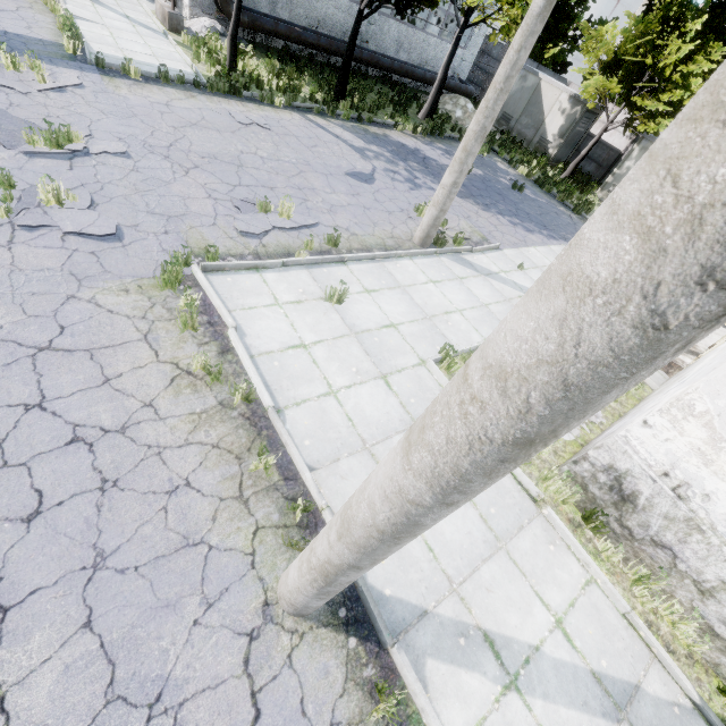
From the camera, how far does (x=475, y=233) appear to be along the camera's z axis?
38.2 ft

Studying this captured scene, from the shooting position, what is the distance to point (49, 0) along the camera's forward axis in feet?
37.0

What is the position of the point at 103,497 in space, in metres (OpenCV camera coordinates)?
(-2.67, 1.38, 3.74)

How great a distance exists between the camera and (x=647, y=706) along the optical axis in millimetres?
4215

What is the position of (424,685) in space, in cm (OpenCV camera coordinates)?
(62, 323, 363)

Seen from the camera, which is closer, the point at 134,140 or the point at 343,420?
the point at 343,420

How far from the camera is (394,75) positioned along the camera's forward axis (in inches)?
898

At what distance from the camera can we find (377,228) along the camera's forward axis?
9.55 m

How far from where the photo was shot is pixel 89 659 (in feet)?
9.80

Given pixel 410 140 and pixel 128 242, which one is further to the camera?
pixel 410 140

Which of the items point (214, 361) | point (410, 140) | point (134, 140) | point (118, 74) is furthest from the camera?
point (410, 140)

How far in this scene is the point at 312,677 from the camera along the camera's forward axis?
3.38 metres

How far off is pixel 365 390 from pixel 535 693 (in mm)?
4096

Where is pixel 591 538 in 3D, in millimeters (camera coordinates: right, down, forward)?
(3451, 2646, 5480)

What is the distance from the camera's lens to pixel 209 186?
8.14 m

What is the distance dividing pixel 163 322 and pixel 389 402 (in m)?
3.63

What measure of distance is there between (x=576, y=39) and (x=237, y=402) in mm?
38011

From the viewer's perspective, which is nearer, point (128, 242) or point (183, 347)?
point (183, 347)

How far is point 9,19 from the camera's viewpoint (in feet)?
33.3

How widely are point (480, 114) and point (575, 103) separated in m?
18.9

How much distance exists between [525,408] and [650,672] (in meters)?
5.90

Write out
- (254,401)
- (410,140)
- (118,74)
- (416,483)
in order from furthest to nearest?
1. (410,140)
2. (118,74)
3. (254,401)
4. (416,483)

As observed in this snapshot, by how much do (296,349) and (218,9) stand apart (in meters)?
19.6
